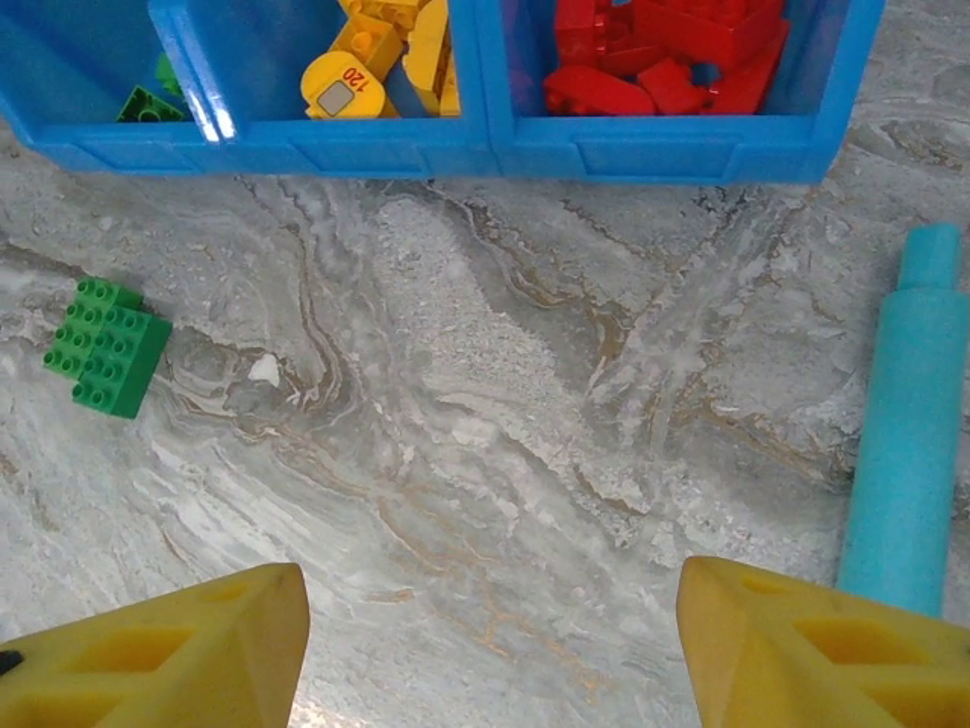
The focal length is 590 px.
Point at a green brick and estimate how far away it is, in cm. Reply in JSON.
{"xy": [106, 343], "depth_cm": 35.4}
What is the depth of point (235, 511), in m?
0.33
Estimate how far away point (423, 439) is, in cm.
31.5
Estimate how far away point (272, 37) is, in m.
0.33
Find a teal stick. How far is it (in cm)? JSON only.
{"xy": [905, 440], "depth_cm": 23.2}
